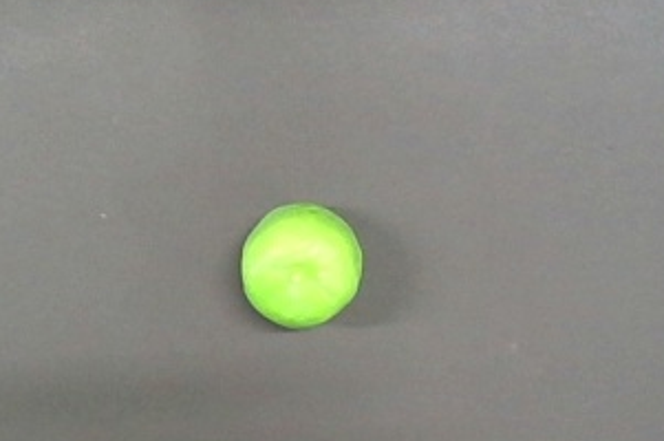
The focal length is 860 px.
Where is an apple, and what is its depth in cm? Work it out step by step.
Location: (303, 263)
Edges: (301, 203), (301, 329)
Size in the image = 329 - 203 = 126 px
Actual size: about 7.7 cm
Distance from the camera = focal length * actual size / size in the image = 860 * 7.7 / 126 = 52.6 cm
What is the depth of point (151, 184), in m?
0.57
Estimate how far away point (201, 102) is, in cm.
56.2
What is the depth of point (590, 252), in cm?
57.5
